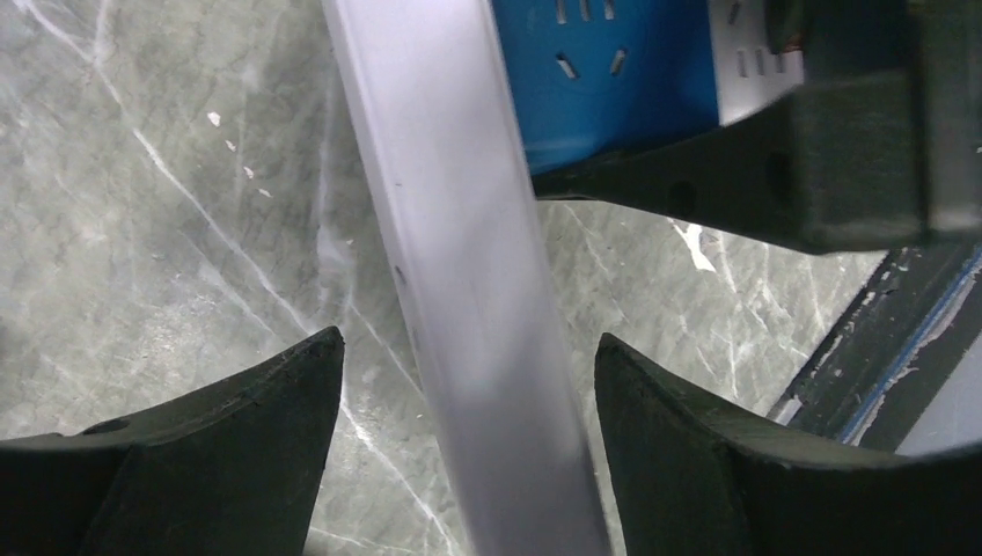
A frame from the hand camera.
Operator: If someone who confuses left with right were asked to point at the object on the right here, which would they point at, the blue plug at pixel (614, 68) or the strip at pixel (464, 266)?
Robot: the strip
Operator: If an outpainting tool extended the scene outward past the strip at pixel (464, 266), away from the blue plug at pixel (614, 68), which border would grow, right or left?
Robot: left
